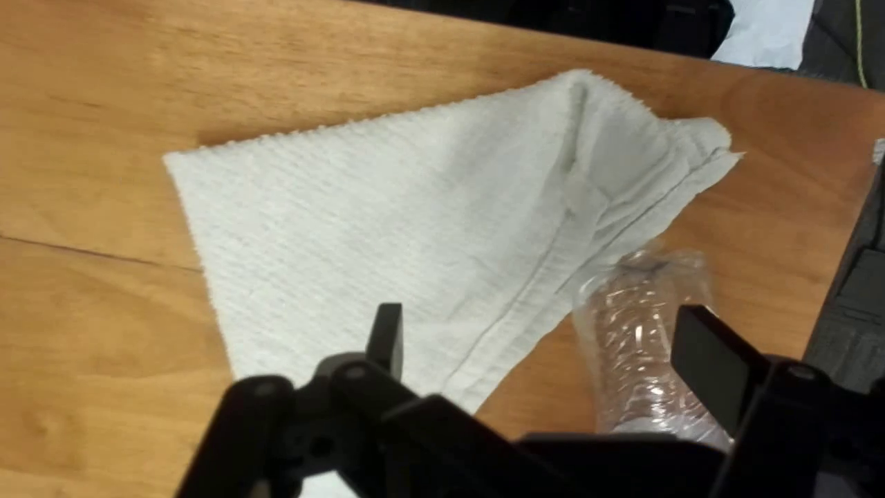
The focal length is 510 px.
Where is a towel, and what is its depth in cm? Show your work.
Location: (394, 242)
Opposite edges: (213, 305), (683, 208)
Apparent span = sqrt((683 - 213)**2 + (305 - 208)**2) = 480 px
Actual span ~ 23.8 cm
Depth = focal length * actual span / apparent span = 510 * 23.8 / 480 = 25.3 cm
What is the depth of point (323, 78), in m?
0.244
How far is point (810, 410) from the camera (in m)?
0.095
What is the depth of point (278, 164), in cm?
23.1
